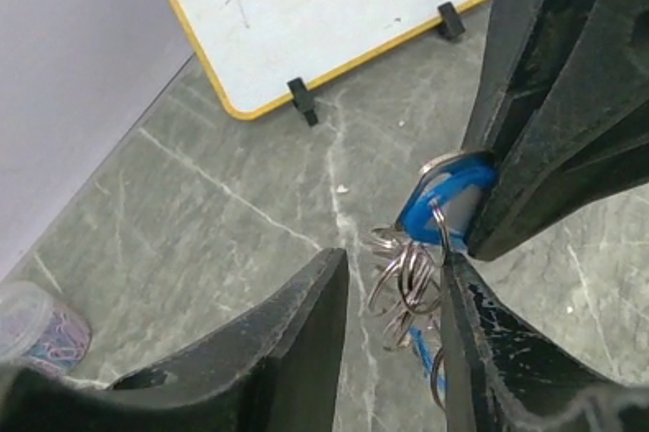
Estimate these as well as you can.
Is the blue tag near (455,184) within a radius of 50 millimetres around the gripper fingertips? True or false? true
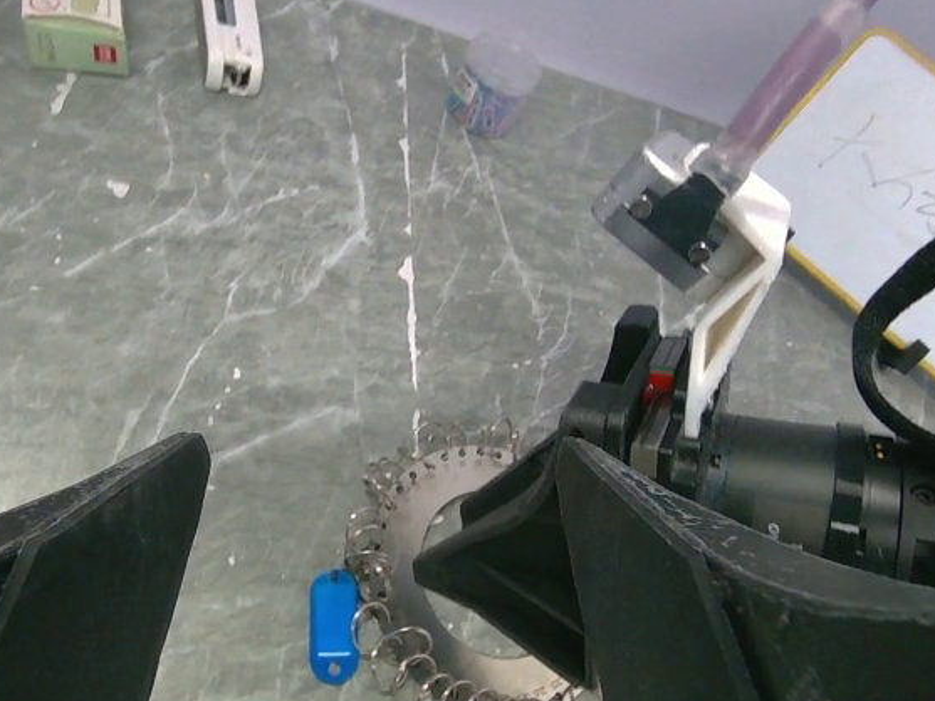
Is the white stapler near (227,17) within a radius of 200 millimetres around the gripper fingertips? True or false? false
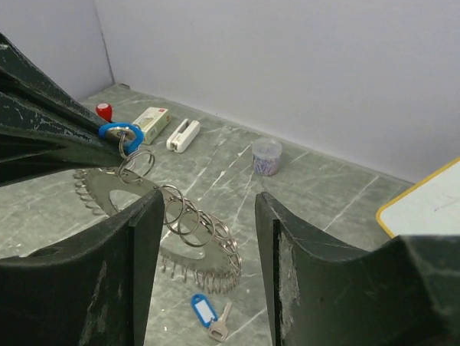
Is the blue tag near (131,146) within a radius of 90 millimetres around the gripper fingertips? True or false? true
